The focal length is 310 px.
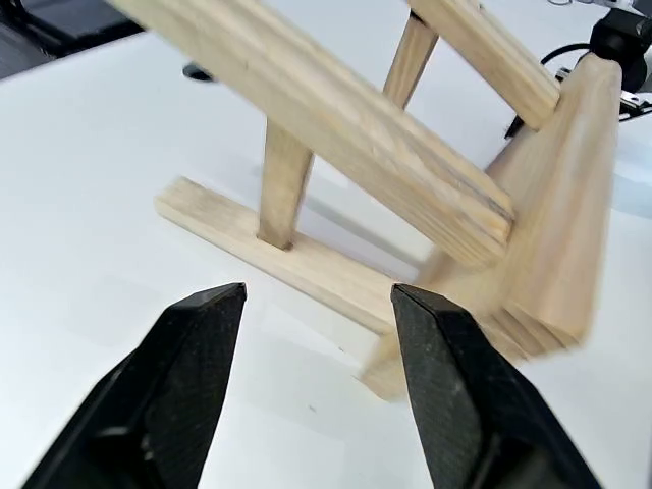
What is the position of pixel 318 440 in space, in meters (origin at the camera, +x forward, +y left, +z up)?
(0.196, 0.005, -0.110)

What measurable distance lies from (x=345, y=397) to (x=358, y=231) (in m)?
0.150

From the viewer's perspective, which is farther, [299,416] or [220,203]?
[220,203]

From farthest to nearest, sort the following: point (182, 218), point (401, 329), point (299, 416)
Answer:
point (182, 218) → point (299, 416) → point (401, 329)

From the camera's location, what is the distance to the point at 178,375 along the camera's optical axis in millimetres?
61

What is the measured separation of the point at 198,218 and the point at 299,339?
0.135m

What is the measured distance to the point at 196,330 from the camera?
68mm

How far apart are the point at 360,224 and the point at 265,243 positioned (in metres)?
0.098

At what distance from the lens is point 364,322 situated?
0.240 meters

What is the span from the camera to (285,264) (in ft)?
0.809

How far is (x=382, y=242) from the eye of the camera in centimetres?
29.3

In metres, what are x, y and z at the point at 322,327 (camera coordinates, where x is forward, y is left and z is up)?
(0.238, 0.003, -0.047)

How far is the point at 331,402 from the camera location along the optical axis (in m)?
0.209

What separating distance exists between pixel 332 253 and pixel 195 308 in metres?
0.190

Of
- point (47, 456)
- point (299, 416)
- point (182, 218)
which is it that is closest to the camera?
point (47, 456)

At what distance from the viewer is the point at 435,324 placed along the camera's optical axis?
0.229 feet

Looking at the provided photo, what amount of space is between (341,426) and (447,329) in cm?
16.3

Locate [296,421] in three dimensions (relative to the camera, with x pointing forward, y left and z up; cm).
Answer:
(20.0, 1.9, -10.0)

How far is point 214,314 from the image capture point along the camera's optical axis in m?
0.078

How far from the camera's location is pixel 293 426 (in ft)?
0.650

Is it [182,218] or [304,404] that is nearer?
[304,404]

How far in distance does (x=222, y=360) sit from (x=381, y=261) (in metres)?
0.214

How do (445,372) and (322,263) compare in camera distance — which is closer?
(445,372)
